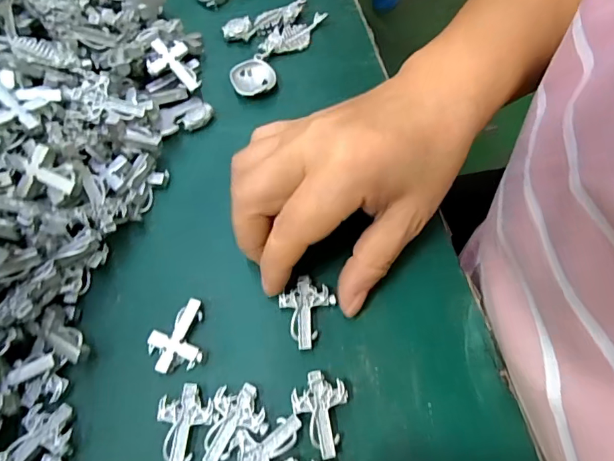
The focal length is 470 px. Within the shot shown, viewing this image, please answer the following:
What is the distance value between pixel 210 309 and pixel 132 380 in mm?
46

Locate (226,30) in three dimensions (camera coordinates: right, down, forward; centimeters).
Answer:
(-5.2, -13.1, 30.3)

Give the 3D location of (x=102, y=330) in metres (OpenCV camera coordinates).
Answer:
(-0.099, 0.048, 0.239)

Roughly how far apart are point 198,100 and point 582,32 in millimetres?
208

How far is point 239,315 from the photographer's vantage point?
241 mm

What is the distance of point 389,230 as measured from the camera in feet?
0.720

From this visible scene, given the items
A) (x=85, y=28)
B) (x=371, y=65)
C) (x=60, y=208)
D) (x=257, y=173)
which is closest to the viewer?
(x=257, y=173)

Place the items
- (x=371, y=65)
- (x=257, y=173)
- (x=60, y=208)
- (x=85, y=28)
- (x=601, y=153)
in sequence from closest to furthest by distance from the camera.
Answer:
(x=601, y=153) → (x=257, y=173) → (x=60, y=208) → (x=85, y=28) → (x=371, y=65)

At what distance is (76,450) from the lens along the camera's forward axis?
8.58 inches

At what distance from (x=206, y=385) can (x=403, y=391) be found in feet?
0.305

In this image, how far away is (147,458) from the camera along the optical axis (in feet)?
0.711

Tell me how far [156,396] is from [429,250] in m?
0.150

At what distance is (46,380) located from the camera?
225 millimetres

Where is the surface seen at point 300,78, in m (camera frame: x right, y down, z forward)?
(-0.004, -0.097, 0.296)

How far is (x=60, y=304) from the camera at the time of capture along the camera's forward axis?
0.235 meters

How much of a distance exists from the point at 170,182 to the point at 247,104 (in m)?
0.068

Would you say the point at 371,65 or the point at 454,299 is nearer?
the point at 454,299

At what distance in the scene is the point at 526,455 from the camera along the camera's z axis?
0.713 ft

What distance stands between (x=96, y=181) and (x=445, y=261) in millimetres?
185

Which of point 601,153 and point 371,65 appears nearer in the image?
point 601,153

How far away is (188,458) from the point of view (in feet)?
0.701

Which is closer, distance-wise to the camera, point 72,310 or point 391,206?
point 391,206

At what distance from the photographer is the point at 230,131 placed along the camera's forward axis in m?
0.282
